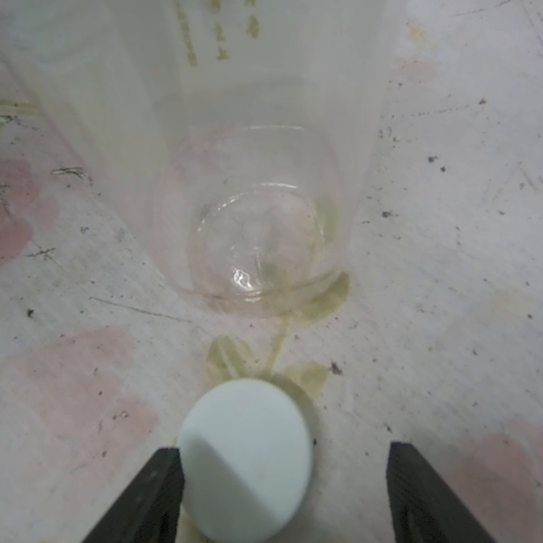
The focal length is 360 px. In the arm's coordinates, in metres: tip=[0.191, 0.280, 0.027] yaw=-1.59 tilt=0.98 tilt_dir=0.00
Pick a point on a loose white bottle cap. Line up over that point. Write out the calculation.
Loose white bottle cap: at (244, 460)
Where the gripper would land: (283, 465)
Offset right in the image ~ -0.011 m
Offset up in the image ~ 0.001 m
Image right, in the arm's axes = (cos(yaw), sin(yaw)) = (cos(-1.59), sin(-1.59)) = (-0.019, -1.000)
Image up, in the arm's axes = (-sin(yaw), cos(yaw)) = (1.000, -0.019)
Move = offset right * image right + offset up * image up = -0.011 * (-0.019, -1.000) + 0.001 * (1.000, -0.019) = (0.001, 0.011) m
Goal = tip + move = (0.191, 0.280) + (0.001, 0.011) = (0.192, 0.291) m
Length of the move = sqrt(0.001**2 + 0.011**2) = 0.011 m
Lined up before the move (within 0.02 m)? 0.011 < 0.02, so yes
